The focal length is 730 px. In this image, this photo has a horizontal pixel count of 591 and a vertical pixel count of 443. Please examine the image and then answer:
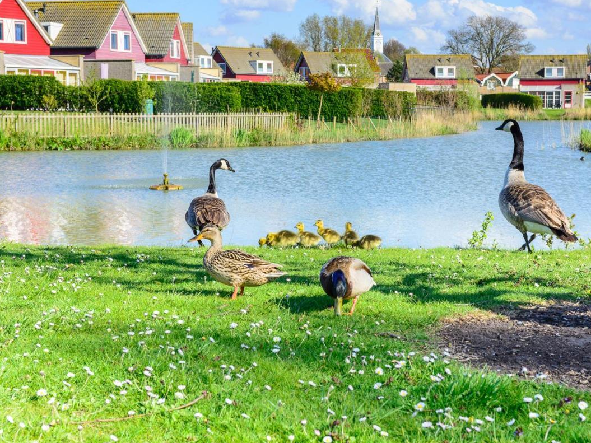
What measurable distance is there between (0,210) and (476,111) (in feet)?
186

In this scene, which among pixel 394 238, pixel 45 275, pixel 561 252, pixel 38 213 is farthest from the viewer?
pixel 38 213

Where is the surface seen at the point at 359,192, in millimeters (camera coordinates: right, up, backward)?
(2011, 892, -22710)

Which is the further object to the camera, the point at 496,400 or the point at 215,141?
the point at 215,141

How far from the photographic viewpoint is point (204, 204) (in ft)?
42.3

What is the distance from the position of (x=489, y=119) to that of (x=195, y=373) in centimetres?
7400

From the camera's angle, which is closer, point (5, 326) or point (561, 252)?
point (5, 326)

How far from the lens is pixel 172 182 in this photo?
2447cm

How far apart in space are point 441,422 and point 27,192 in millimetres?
19317

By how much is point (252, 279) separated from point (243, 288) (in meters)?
0.52

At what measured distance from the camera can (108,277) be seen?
9530mm

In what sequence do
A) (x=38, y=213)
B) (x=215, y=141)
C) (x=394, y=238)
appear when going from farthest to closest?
(x=215, y=141) → (x=38, y=213) → (x=394, y=238)

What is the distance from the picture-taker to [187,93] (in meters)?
43.2

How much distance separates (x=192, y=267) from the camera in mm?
10430

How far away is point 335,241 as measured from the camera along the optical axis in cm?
1364

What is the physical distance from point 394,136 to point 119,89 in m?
17.0

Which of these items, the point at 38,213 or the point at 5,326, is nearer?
the point at 5,326

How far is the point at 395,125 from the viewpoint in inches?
1929

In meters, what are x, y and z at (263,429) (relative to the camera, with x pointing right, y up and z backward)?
(-0.20, -1.29, -4.53)

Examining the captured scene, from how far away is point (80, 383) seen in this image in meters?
5.19

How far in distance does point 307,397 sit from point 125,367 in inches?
55.2

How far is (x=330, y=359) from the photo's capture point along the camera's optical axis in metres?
5.83

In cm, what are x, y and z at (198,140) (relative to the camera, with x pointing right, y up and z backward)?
(-508, 426, -3842)
